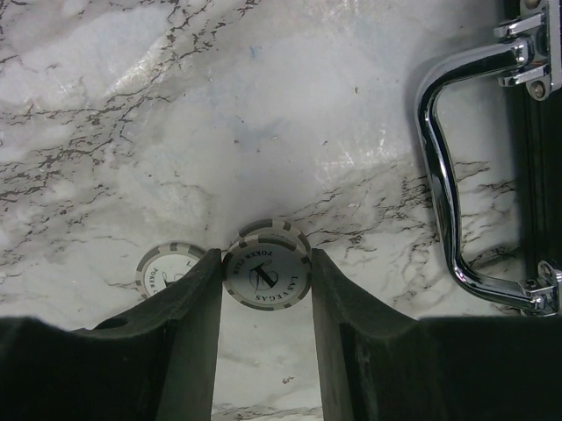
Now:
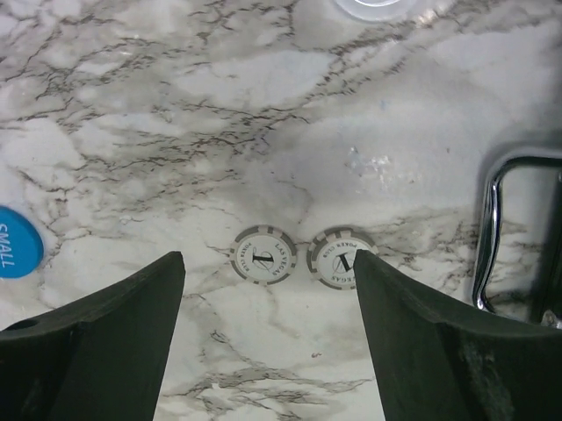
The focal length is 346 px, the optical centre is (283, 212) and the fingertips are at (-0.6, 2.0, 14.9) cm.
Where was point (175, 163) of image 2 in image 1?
[29, 194]
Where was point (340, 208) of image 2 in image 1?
[248, 198]
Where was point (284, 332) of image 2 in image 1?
[239, 363]
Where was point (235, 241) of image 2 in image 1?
[138, 270]
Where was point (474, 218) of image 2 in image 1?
[419, 169]
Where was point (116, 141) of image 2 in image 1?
out of view
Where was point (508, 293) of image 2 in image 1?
[493, 250]
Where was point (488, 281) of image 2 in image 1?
[461, 242]
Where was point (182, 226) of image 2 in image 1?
[69, 268]
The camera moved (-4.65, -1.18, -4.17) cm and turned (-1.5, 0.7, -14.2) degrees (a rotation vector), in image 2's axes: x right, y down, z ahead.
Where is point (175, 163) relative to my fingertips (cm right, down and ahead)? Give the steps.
In image 1: (29, 194)
Lens distortion: small
Without the rotation = (29, 194) rotated by (1.5, -0.7, 14.2) degrees = (35, 122)
Disparity in x = 35 - 175 = -140 px
Pixels from centre = 35 - 283 = -248 px
Depth = (focal length * move right - pixels from centre * move ahead) / disparity = (346 * (-4.65) - (-248) * (-4.17)) / (-140) = (-1608.9 - 1034.16) / (-140) = -2643.06 / (-140) = 18.9 cm
Right of the camera = (x - centre x) * depth / focal length = (175 - 283) * 18.9 / 346 = -5.9 cm
Down from the camera = (y - centre y) * depth / focal length = (163 - 212) * 18.9 / 346 = -2.7 cm
Offset = (right, down, depth) - fingertips = (-5.9, -2.7, 18.9) - (-0.6, 2.0, 14.9) = (-5.3, -4.7, 4.0) cm
Between the fingers? no
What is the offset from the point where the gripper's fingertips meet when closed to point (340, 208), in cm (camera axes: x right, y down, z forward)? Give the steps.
In image 1: (248, 198)
Lens distortion: small
Without the rotation = (248, 198) rotated by (1.5, -0.7, 14.2) degrees = (249, 180)
Disparity in x = 249 - 340 = -91 px
Pixels from centre = 249 - 283 = -34 px
Depth = (focal length * move right - pixels from centre * move ahead) / disparity = (346 * (-4.65) - (-34) * (-4.17)) / (-91) = (-1608.9 - 141.78) / (-91) = -1750.68 / (-91) = 19.2 cm
Right of the camera = (x - centre x) * depth / focal length = (340 - 283) * 19.2 / 346 = 3.2 cm
Down from the camera = (y - centre y) * depth / focal length = (208 - 212) * 19.2 / 346 = -0.2 cm
Offset = (right, down, depth) - fingertips = (3.2, -0.2, 19.2) - (-0.6, 2.0, 14.9) = (3.8, -2.2, 4.3) cm
Between the fingers? no
